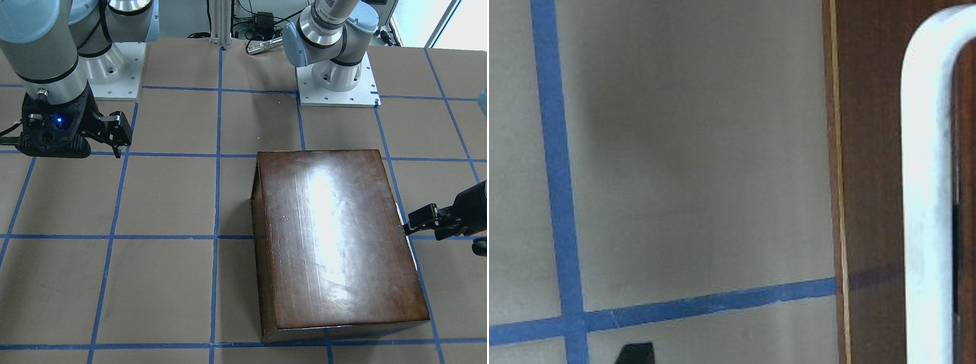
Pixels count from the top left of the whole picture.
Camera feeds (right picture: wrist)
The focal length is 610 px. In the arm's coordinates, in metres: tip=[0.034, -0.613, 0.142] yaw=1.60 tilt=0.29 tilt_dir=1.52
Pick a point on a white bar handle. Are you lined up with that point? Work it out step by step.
White bar handle: pixel (930, 219)
Going straight down, the gripper lands at: (715, 222)
Error right in the image ~ 0.025 m
Error up in the image ~ 0.039 m
Image right, in the arm's axes = (cos(yaw), sin(yaw)) = (cos(1.60), sin(1.60)) = (-0.029, 1.000)
Image up, in the arm's axes = (-sin(yaw), cos(yaw)) = (-1.000, -0.029)
Move = error right * image right + error up * image up = 0.025 * (-0.029, 1.000) + 0.039 * (-1.000, -0.029) = (-0.040, 0.024) m
Target = tip + move = (0.034, -0.613) + (-0.040, 0.024) = (-0.006, -0.589) m
Distance to move = sqrt((-0.040)**2 + 0.024**2) = 0.047 m
Lined up (within 0.02 m)? 0.047 >= 0.02, so no
